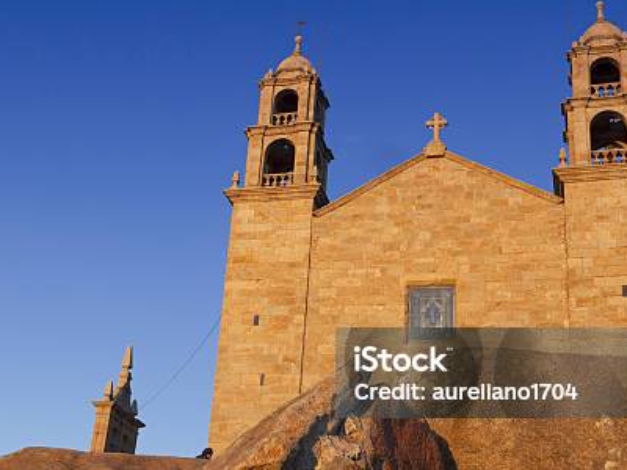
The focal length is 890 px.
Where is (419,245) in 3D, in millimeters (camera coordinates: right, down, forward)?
(3002, 297, 25541)

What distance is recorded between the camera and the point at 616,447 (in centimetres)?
903

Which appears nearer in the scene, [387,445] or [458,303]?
[387,445]

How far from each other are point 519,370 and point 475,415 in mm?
1272

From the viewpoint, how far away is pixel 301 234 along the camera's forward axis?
26374 millimetres

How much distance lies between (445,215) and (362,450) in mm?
18166

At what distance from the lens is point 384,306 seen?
2486cm

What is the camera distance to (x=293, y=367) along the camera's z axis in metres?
24.4

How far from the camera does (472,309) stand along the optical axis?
24399mm

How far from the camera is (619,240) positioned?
24194 mm

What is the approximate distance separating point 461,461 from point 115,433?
1970 cm

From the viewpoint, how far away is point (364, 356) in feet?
47.2

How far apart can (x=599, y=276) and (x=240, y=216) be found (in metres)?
10.4

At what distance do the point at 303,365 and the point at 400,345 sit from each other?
7.18 m

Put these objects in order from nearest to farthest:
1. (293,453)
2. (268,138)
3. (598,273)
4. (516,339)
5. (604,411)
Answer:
(293,453) → (604,411) → (516,339) → (598,273) → (268,138)

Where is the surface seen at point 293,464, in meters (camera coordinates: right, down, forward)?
(-0.17, 2.01, 7.70)

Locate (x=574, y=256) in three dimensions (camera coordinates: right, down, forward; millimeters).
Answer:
(6970, 579, 24299)

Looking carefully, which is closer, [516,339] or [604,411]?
[604,411]

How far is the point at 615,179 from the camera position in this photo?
25031 mm

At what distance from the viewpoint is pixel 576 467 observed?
9.04 metres

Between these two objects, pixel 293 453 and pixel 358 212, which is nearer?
pixel 293 453

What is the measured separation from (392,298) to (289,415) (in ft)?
55.6

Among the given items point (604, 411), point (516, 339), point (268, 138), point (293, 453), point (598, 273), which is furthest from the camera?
point (268, 138)
